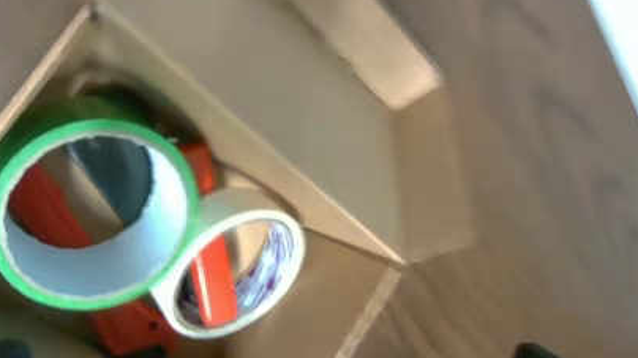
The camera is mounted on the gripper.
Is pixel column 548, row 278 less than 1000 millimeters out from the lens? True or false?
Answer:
true
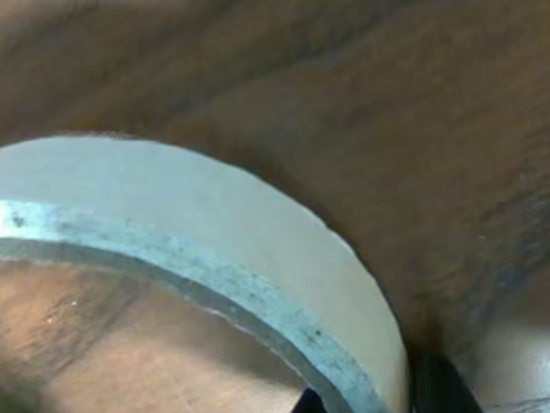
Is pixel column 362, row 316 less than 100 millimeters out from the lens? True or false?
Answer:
true
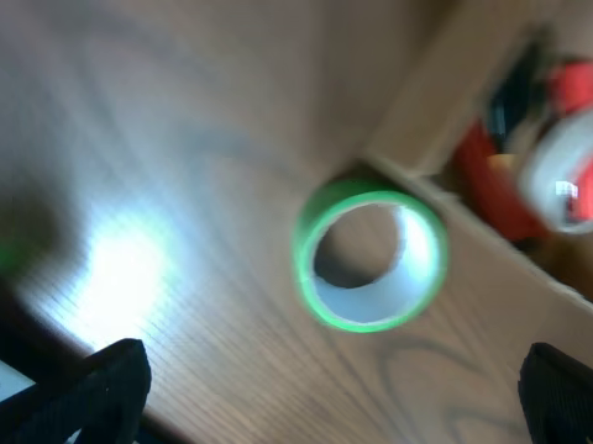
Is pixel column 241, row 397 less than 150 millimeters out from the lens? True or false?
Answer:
false
